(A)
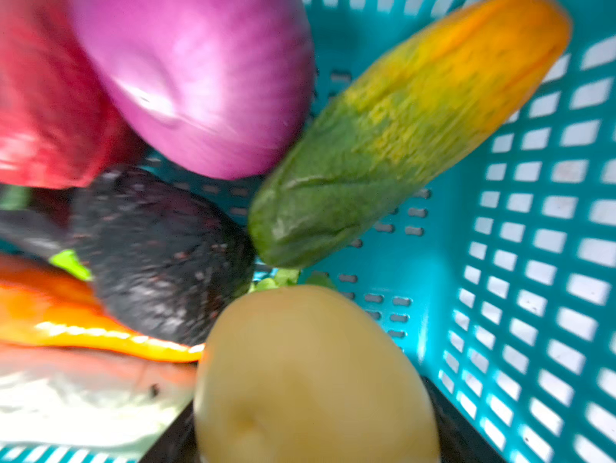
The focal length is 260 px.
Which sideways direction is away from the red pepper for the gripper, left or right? Right
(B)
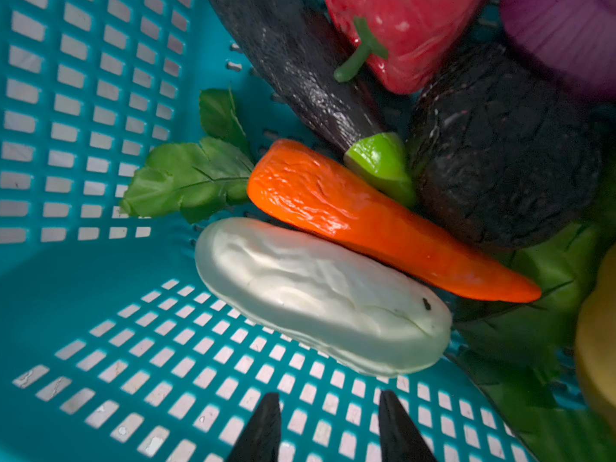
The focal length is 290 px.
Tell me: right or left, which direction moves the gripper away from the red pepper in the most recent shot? Left
